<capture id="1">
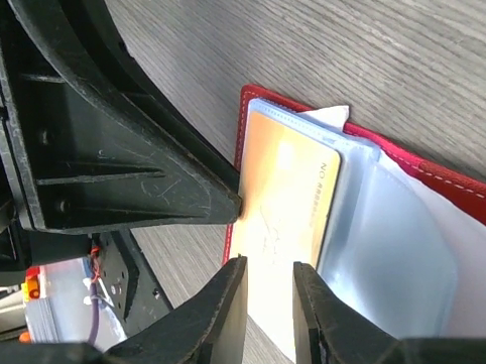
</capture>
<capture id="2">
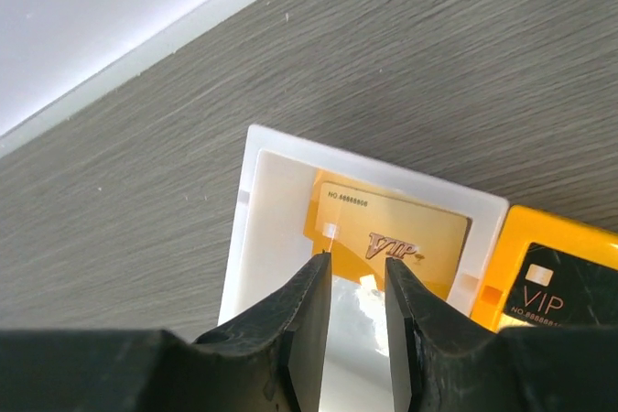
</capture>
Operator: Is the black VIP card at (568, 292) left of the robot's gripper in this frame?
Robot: nope
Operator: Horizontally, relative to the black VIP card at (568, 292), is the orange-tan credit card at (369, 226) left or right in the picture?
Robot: left
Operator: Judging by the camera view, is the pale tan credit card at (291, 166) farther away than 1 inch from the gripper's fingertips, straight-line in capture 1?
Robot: yep
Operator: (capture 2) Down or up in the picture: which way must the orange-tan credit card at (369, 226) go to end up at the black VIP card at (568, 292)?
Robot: down
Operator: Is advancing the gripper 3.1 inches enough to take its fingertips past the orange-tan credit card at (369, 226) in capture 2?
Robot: yep
